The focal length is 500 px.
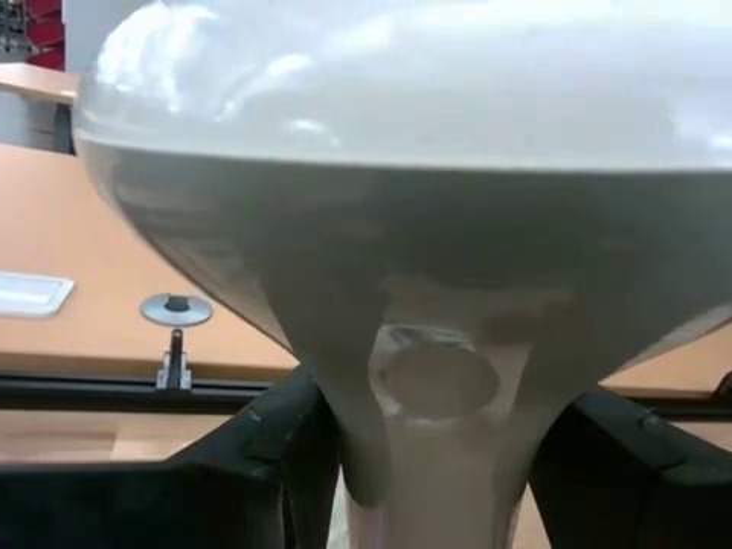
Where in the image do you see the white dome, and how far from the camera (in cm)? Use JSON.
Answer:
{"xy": [458, 138], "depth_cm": 4.7}

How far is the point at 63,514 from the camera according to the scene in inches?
1.39

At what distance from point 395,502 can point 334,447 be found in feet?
0.042

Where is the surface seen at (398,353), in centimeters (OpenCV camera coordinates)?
(0.4, 1.0, 6.2)

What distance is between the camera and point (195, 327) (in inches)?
20.47

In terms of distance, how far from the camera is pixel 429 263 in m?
0.052

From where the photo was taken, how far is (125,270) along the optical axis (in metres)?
0.602

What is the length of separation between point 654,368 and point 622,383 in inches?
4.33

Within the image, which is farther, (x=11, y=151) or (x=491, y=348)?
(x=11, y=151)

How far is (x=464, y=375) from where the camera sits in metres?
0.063

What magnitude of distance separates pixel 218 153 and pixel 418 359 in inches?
1.33

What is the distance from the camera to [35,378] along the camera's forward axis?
14.02 inches

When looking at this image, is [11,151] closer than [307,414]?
No

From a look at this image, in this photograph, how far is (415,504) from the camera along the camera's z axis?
0.076 m

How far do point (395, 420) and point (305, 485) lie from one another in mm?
15

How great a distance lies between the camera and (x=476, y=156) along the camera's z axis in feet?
0.151

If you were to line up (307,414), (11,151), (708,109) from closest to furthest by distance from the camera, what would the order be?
(708,109) < (307,414) < (11,151)

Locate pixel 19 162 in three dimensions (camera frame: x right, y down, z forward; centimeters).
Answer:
(-63.5, -20.5, 90.3)
